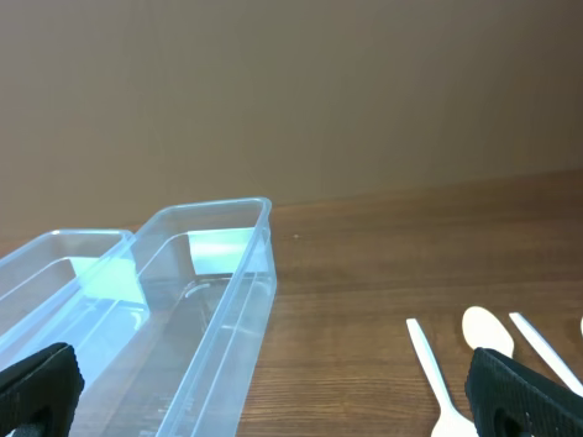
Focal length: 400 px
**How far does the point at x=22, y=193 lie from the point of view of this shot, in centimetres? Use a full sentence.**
Looking through the camera, the point at x=22, y=193 is about 65.4 cm away.

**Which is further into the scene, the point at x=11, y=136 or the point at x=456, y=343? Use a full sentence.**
Checking the point at x=11, y=136 against the point at x=456, y=343, the farther from the camera turns out to be the point at x=11, y=136.

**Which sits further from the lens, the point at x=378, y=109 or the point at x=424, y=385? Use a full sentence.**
Looking at the point at x=424, y=385 and the point at x=378, y=109, the one further back is the point at x=378, y=109.

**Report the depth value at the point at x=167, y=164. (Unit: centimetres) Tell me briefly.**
The depth of the point at x=167, y=164 is 61.8 cm.

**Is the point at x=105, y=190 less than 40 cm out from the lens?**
No

